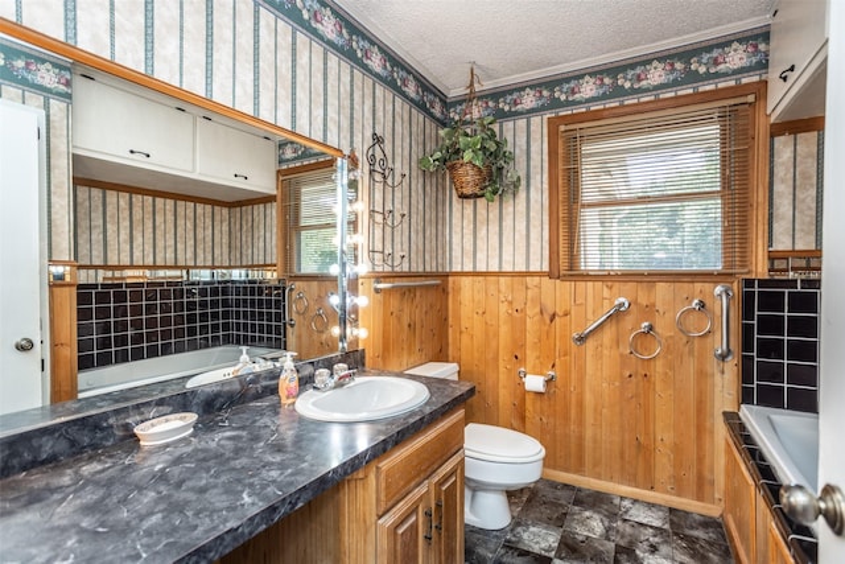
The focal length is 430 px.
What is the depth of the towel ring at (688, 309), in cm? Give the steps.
Endpoints: (694, 298), (694, 337)
Actual span ~ 20.6 cm
Span in pixels = 337 - 298 = 39 px
Distance from the camera = focal length * actual span / span in pixels = 430 * 20.6 / 39 = 227.1 cm
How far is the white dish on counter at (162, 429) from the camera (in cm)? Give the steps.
Endpoints: (134, 433), (198, 417)
Actual span ~ 18.6 cm
Span in pixels = sqrt((198 - 134)**2 + (433 - 417)**2) = 66 px
Distance from the camera = focal length * actual span / span in pixels = 430 * 18.6 / 66 = 121.2 cm
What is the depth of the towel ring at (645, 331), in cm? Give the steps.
Endpoints: (645, 321), (645, 360)
Actual span ~ 21.6 cm
Span in pixels = 360 - 321 = 39 px
Distance from the camera = focal length * actual span / span in pixels = 430 * 21.6 / 39 = 238.2 cm
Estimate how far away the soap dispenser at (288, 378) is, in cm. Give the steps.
Endpoints: (288, 351), (288, 405)
Actual span ~ 19.6 cm
Span in pixels = 405 - 351 = 54 px
Distance from the camera = focal length * actual span / span in pixels = 430 * 19.6 / 54 = 156.1 cm
